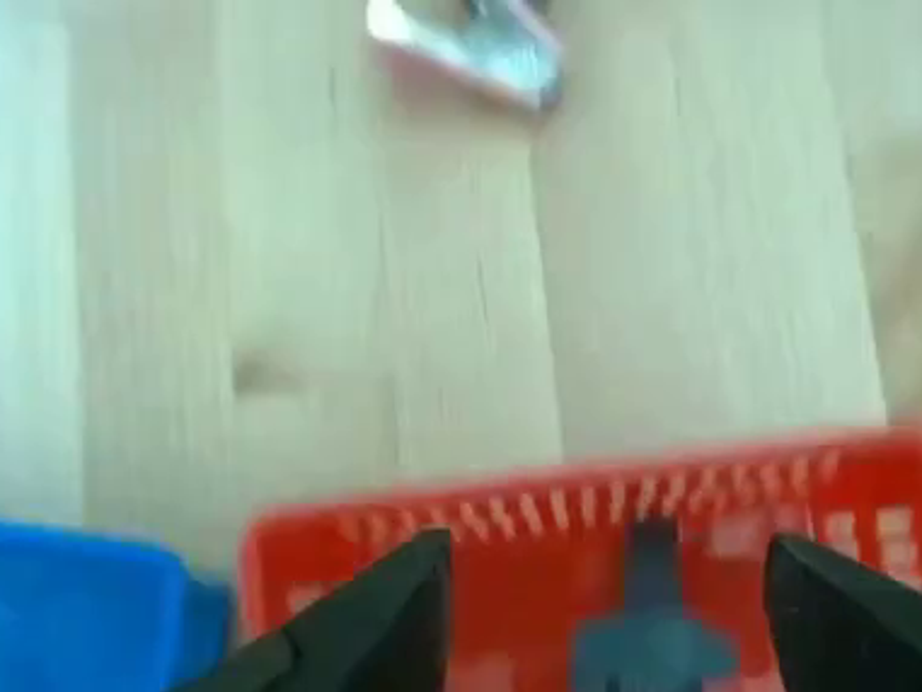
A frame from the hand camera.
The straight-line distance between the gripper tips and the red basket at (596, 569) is 11.1 centimetres.
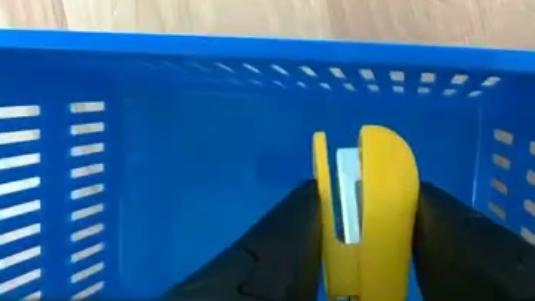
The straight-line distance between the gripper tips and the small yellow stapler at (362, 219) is 1.5 centimetres.
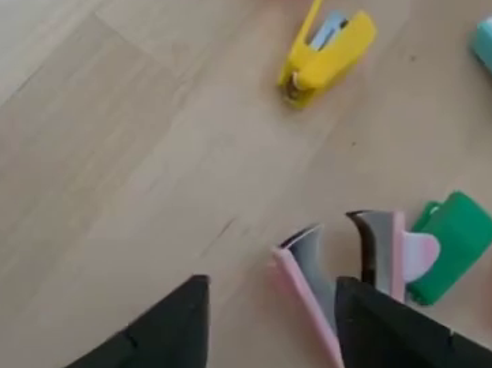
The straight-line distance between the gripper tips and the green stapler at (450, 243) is 7.0 centimetres.
